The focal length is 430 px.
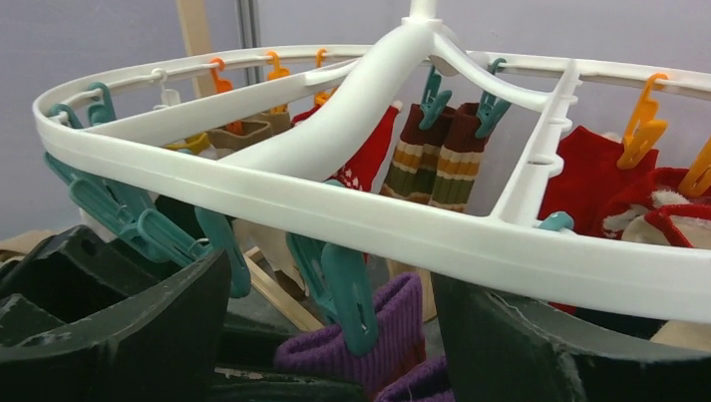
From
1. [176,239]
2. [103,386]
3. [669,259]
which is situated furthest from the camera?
[176,239]

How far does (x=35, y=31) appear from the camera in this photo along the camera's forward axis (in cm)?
61.5

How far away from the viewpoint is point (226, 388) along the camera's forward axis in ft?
0.454

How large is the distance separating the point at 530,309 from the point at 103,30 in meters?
0.791

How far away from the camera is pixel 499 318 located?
9.0 cm

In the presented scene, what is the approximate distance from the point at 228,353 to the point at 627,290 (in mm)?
130

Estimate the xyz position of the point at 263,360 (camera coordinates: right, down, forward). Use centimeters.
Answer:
(-3.5, 6.1, 16.3)

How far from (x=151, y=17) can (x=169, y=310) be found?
0.770 m

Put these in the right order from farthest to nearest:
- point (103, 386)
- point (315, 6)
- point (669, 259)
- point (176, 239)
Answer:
point (315, 6) > point (176, 239) > point (669, 259) > point (103, 386)

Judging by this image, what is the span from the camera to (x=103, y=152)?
6.35 inches

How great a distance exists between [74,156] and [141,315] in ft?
0.393

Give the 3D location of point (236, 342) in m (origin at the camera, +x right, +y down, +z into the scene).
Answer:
(-0.045, 0.054, 0.160)

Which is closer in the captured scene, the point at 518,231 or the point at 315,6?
the point at 518,231

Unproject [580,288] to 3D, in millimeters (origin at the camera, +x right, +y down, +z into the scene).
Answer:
(52, 20, 102)

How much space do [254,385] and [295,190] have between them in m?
0.069

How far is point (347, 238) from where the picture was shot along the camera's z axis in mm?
126

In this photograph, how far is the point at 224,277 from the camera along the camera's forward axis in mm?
137

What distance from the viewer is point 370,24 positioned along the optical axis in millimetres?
623

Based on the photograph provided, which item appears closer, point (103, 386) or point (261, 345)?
point (103, 386)

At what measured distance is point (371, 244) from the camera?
12.4 cm

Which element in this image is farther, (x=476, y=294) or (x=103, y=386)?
(x=476, y=294)

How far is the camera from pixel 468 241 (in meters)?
0.111
